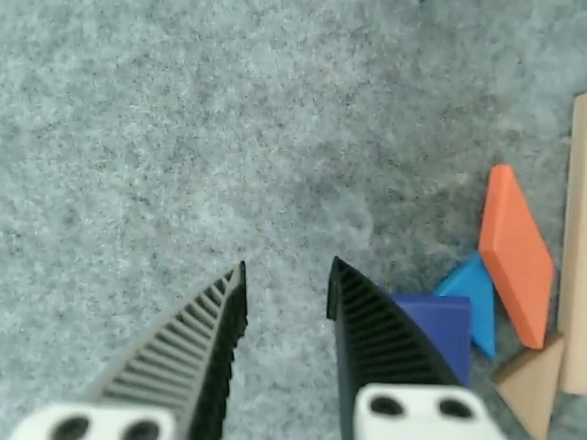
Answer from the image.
the spot at pixel <378, 112> distance from lens (cm) = 16.9
distance from camera to the spot at pixel <495, 118> (cm) = 17.2
the spot at pixel <503, 368> depth (cm) = 17.0
the spot at pixel <241, 143> depth estimate (cm) = 16.7
sensor-to-spot at pixel <33, 194> distance (cm) = 16.5
the spot at pixel <414, 191> depth value (cm) = 17.1
